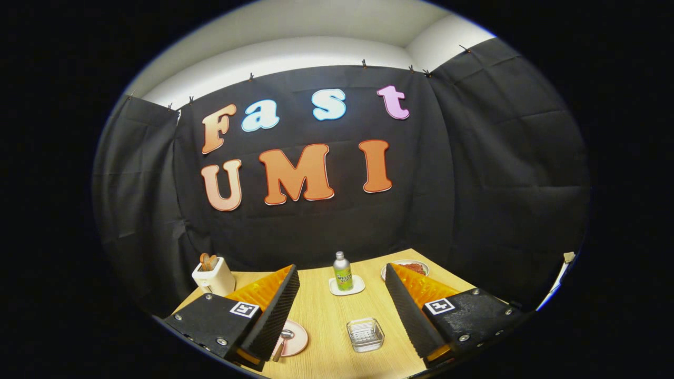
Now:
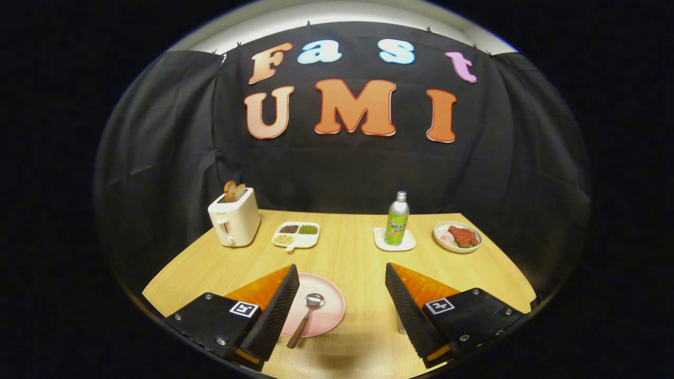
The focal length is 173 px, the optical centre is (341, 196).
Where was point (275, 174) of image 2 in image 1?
[239, 240]
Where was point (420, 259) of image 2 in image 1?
[370, 298]
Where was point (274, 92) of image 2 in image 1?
[225, 166]
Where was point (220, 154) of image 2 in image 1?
[189, 223]
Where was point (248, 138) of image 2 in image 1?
[211, 210]
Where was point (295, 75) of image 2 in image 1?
[241, 144]
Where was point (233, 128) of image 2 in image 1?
[195, 197]
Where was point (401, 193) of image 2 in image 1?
[339, 254]
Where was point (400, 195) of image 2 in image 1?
[338, 255]
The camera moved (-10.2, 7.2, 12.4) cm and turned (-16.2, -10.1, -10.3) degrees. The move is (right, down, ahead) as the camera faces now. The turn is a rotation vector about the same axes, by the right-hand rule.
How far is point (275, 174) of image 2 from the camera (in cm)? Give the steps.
Match in image 1: (239, 240)
Lens distortion: too large to triangulate
Depth by eye ≈ 84.9 cm
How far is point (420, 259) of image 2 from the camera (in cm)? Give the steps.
Match in image 1: (370, 298)
Lens distortion: too large to triangulate
Depth by eye ≈ 44.7 cm
